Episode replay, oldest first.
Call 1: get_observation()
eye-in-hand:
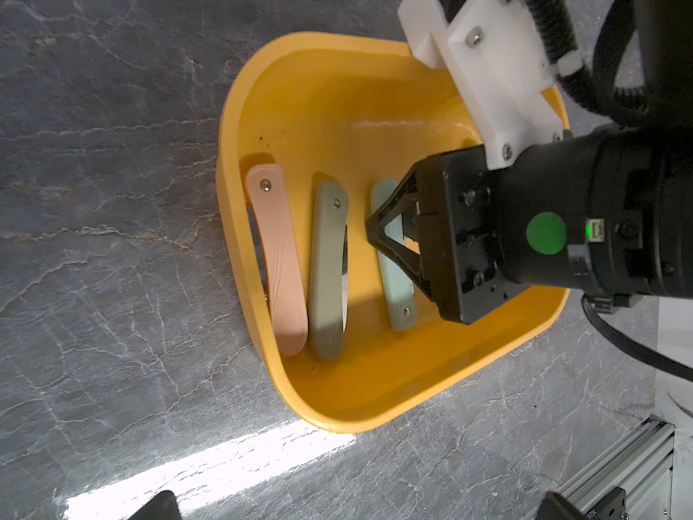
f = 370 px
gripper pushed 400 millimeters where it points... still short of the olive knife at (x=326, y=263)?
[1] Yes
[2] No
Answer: [2] No
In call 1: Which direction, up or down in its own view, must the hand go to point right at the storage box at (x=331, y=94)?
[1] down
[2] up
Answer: [2] up
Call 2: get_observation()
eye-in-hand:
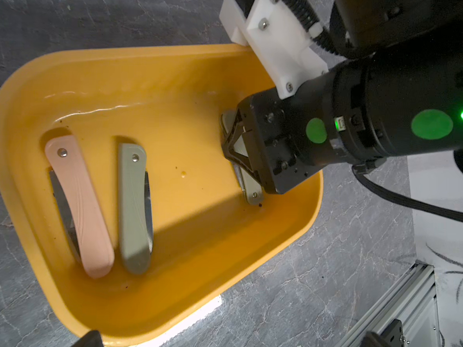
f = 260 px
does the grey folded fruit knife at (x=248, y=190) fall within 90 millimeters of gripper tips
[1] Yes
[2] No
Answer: [2] No
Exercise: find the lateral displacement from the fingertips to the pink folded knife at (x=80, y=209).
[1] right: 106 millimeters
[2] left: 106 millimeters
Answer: [2] left: 106 millimeters
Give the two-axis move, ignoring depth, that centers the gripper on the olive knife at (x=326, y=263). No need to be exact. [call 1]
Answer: Left: 15 millimeters; up: 10 millimeters
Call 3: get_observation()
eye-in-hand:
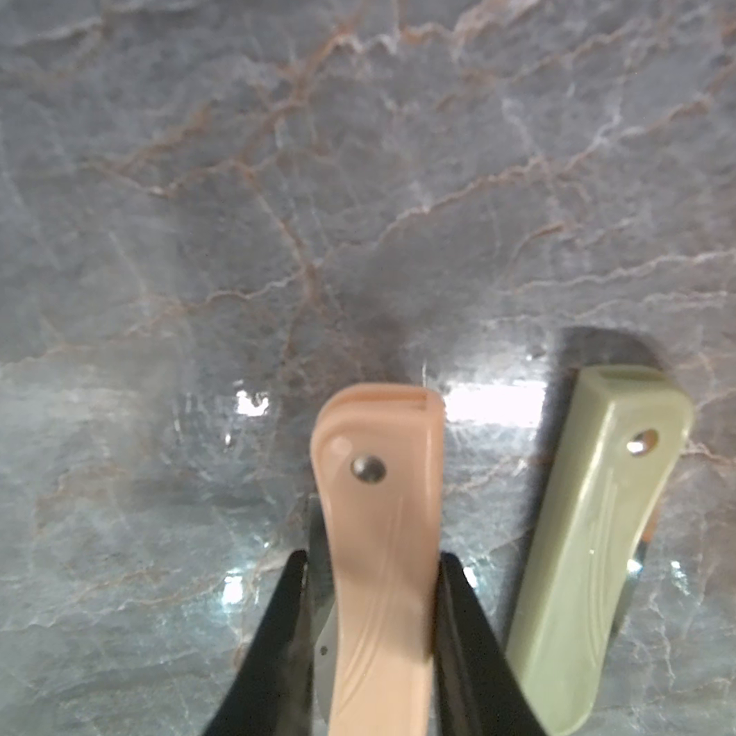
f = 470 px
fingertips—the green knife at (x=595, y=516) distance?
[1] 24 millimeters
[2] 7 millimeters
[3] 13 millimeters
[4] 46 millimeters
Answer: [4] 46 millimeters
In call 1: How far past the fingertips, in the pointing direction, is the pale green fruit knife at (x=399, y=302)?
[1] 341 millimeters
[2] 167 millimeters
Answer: [2] 167 millimeters
